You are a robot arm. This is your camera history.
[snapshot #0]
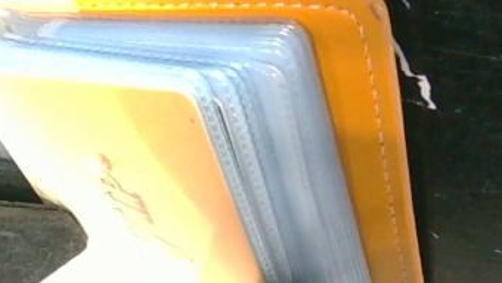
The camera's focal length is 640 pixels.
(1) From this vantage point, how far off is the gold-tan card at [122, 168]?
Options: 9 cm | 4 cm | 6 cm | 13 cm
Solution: 13 cm
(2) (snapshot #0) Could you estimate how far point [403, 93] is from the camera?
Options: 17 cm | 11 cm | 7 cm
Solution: 11 cm
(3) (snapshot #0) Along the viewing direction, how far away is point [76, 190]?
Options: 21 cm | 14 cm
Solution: 14 cm
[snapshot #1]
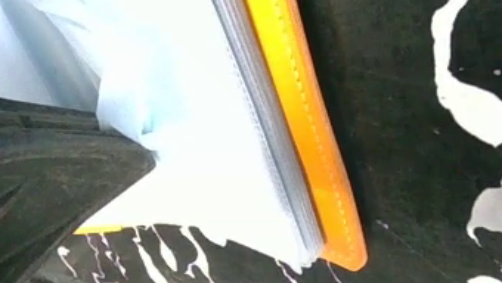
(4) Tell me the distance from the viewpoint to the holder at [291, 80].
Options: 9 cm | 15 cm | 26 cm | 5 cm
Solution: 15 cm
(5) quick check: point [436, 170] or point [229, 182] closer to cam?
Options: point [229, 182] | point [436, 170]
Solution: point [436, 170]
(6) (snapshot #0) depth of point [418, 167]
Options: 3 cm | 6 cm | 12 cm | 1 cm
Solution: 12 cm
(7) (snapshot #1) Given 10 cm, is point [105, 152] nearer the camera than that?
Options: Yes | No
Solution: No
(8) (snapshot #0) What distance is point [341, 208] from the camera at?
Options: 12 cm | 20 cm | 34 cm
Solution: 12 cm
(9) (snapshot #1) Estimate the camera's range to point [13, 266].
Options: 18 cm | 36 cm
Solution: 18 cm
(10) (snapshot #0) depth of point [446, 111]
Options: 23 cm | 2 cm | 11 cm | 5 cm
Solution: 11 cm
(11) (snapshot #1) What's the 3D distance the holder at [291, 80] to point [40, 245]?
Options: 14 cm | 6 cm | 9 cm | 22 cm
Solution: 9 cm
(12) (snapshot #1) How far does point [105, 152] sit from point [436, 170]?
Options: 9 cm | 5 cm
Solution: 9 cm
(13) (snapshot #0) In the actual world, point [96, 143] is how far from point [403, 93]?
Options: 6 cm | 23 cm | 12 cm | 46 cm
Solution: 6 cm
